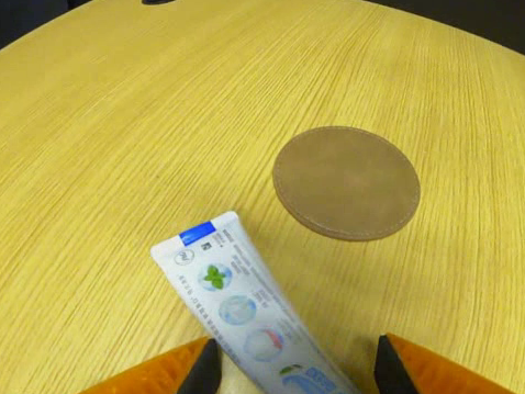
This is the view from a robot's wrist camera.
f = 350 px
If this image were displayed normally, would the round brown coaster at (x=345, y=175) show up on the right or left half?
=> right
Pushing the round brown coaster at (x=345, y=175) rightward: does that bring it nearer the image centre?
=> no
